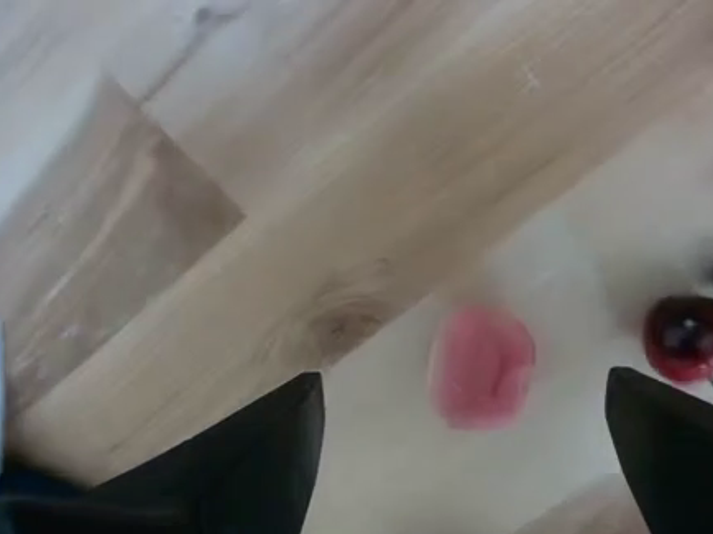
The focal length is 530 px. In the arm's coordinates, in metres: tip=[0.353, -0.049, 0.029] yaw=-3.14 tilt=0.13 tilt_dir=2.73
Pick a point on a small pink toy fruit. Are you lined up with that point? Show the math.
Small pink toy fruit: pixel (482, 365)
Where the gripper would land: (434, 315)
Gap right in the image ~ 0.011 m
Gap up in the image ~ -0.008 m
Image right, in the arm's axes = (cos(yaw), sin(yaw)) = (cos(-3.14), sin(-3.14)) = (-1.000, -0.002)
Image up, in the arm's axes = (-sin(yaw), cos(yaw)) = (0.002, -1.000)
Move = gap right * image right + gap up * image up = 0.011 * (-1.000, -0.002) + (-0.008) * (0.002, -1.000) = (-0.011, 0.008) m
Goal = tip + move = (0.353, -0.049) + (-0.011, 0.008) = (0.342, -0.041) m
Length of the move = sqrt((-0.011)**2 + 0.008**2) = 0.014 m
Lined up (within 0.02 m)? 0.014 < 0.02, so yes
